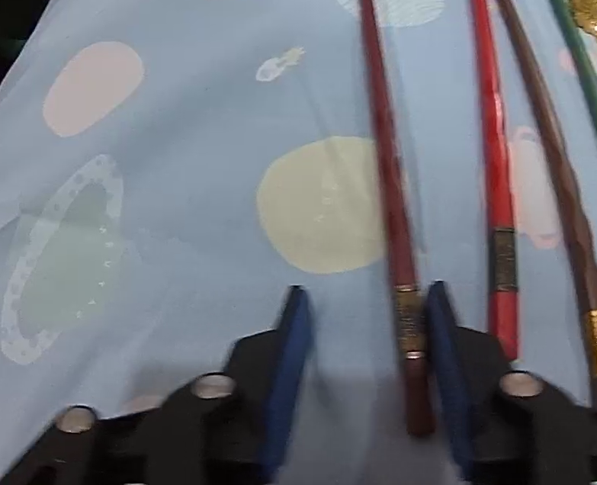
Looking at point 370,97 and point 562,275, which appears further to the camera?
point 370,97

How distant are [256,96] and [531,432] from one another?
0.447 ft

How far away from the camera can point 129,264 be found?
5.48 inches

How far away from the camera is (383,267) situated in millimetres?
133

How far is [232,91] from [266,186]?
4.2 cm

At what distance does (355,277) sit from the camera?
0.13 meters

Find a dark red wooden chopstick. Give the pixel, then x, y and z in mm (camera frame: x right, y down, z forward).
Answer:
(380, 108), at (28, -45, 153)

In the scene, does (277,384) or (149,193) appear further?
(149,193)

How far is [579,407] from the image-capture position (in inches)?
2.67

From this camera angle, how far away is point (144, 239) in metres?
0.14

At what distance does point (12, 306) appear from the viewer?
0.14 metres

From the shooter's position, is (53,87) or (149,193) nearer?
(149,193)

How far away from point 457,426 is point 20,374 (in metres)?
0.13

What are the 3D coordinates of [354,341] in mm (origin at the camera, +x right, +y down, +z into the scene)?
(15, 27, 125)

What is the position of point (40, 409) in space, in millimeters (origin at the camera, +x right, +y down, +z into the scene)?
(-80, 53, 122)

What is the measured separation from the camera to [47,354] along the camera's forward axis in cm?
12.8

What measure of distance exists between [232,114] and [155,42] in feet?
0.19

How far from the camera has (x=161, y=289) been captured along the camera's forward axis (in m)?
0.14
